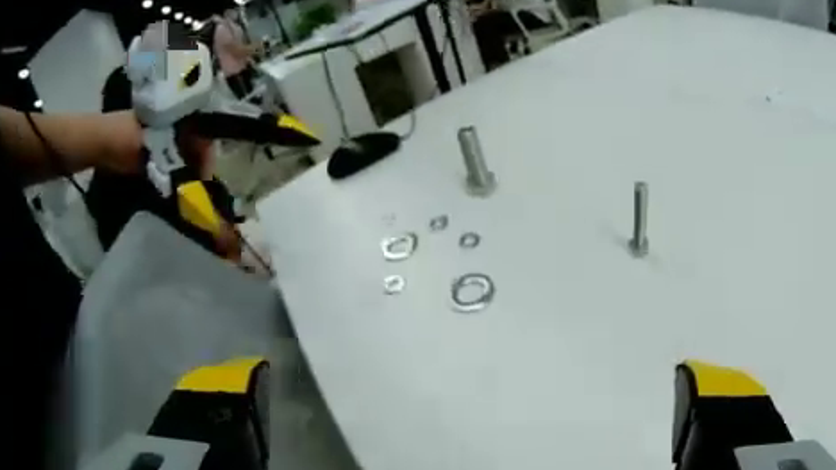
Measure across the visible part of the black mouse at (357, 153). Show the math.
Actual size ≈ 11.0 cm
Edges: (327, 168), (396, 134)
Size in the image = √((396 - 327)² + (168 - 134)²) = 77 px
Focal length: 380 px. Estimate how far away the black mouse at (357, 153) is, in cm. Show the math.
Depth = focal length × actual size / size in the image = 380 × 11.0 / 77 = 54.3 cm
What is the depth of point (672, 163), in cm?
33.6
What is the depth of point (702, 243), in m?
0.25
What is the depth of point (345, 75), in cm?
195.5
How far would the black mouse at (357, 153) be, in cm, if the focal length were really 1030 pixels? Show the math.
Depth = focal length × actual size / size in the image = 1030 × 11.0 / 77 = 147.1 cm
